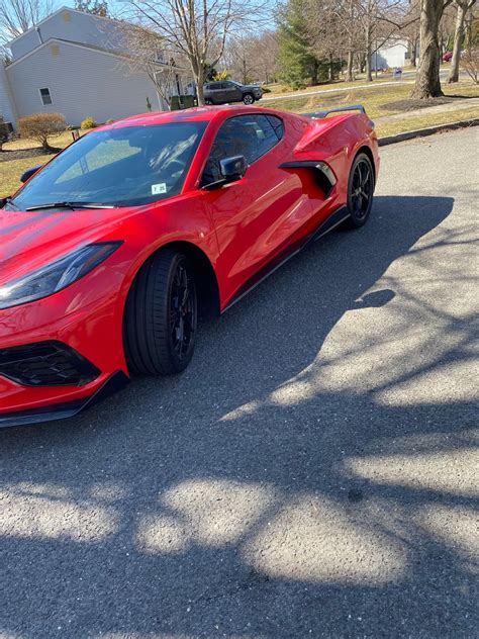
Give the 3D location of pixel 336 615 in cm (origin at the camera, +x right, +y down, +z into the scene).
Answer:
(32, 97, 167)

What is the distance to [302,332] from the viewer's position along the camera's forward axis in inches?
137

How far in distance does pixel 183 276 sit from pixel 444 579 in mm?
2089

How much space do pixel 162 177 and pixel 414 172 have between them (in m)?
5.51

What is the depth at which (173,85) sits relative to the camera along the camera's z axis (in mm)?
35750

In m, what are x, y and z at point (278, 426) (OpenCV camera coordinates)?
(0.20, 0.54, 2.57)

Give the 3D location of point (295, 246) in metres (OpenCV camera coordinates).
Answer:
(0.46, -0.61, 4.20)

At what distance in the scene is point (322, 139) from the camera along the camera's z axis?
4672mm

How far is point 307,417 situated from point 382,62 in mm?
90336

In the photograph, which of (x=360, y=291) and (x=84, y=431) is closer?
(x=84, y=431)

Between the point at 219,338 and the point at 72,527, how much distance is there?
1.68 metres

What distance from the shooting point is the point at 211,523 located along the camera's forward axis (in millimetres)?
2082

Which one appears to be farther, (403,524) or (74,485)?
(74,485)

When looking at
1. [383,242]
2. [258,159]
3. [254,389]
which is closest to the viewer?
[254,389]

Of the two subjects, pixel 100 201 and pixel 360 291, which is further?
pixel 360 291

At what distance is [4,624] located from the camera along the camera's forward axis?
5.78 feet

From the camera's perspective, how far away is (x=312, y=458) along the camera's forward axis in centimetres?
233

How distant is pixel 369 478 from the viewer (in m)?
2.18

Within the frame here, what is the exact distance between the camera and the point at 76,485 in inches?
93.5

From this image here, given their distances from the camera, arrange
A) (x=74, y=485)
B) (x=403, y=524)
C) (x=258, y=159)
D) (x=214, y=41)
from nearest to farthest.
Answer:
(x=403, y=524) → (x=74, y=485) → (x=258, y=159) → (x=214, y=41)

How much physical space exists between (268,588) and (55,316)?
1.50 meters

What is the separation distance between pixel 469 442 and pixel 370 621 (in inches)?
40.1

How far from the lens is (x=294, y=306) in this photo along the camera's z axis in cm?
387
